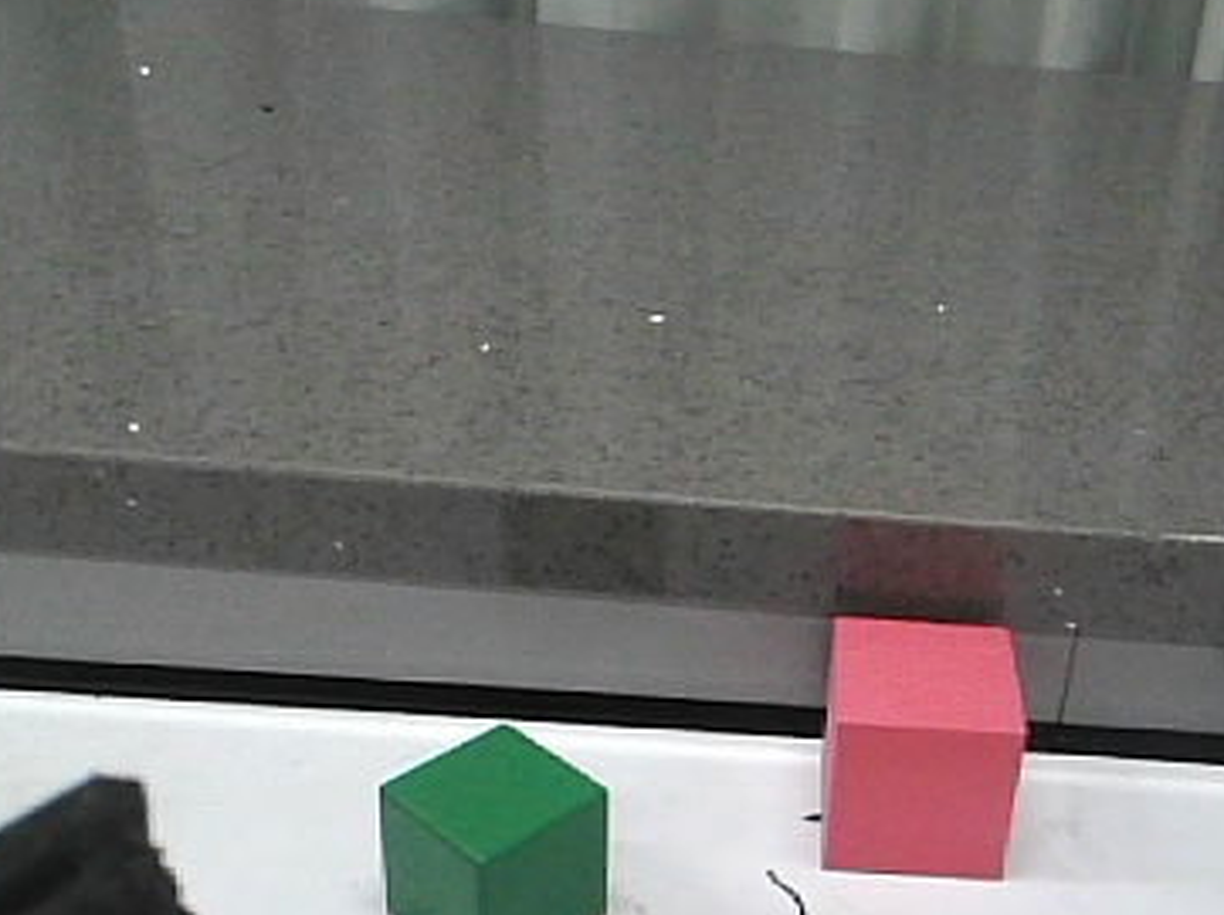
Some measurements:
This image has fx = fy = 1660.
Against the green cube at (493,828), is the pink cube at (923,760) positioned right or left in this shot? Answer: right
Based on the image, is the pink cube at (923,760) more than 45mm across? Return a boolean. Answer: true
